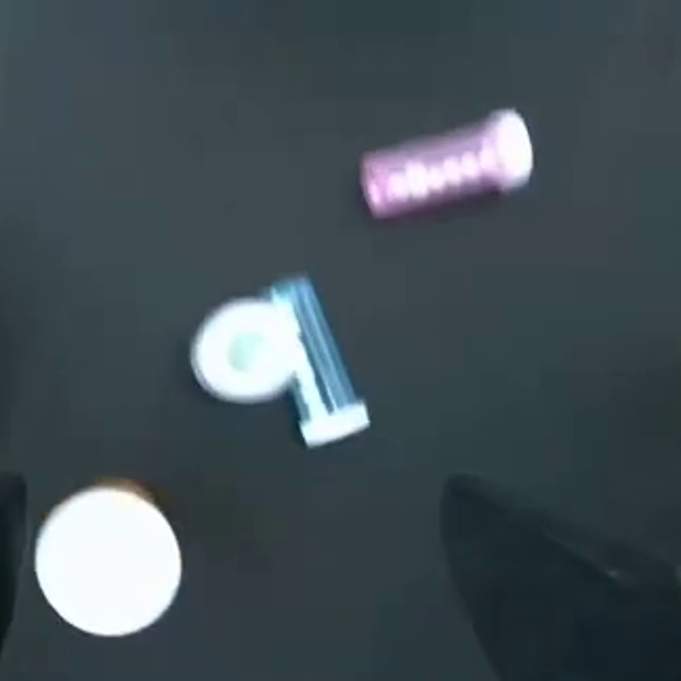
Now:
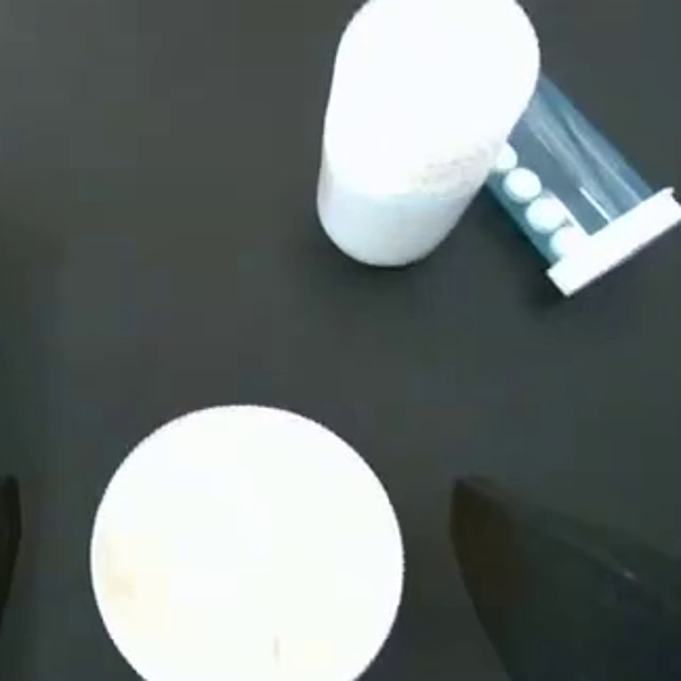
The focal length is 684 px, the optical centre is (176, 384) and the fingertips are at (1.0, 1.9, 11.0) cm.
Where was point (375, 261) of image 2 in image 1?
[217, 396]
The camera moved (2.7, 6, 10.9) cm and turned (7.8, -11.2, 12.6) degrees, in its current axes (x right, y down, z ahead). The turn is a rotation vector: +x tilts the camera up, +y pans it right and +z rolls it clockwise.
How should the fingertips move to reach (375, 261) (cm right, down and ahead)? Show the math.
Match in image 1: (217, 396)
Lens distortion: small
With the camera's turn undone = (217, 396) rotated by (-7.8, 11.2, -12.6) degrees = (367, 467)
Parallax in y = 467 − 261 = 206 px
Pixels from centre = 467 − 384 = 83 px
Depth = (focal length × move down − pixels from centre × move ahead) ÷ parallax = (684 × 6 − 83 × 10.9) ÷ 206 = (4104 − 904.7) ÷ 206 = 3199.3 ÷ 206 = 15.5 cm
Right of the camera = (x − centre x) × depth ÷ focal length = (375 − 176) × 15.5 ÷ 684 = 4.5 cm
Down from the camera = (y − centre y) × depth ÷ focal length = (261 − 384) × 15.5 ÷ 684 = -2.8 cm
From the fingertips = (right, down, depth) − fingertips = (4.5, -2.8, 15.5) − (1.0, 1.9, 11.0) = (3.5, -4.7, 4.5) cm
Would closing now pinch that exact spot? no
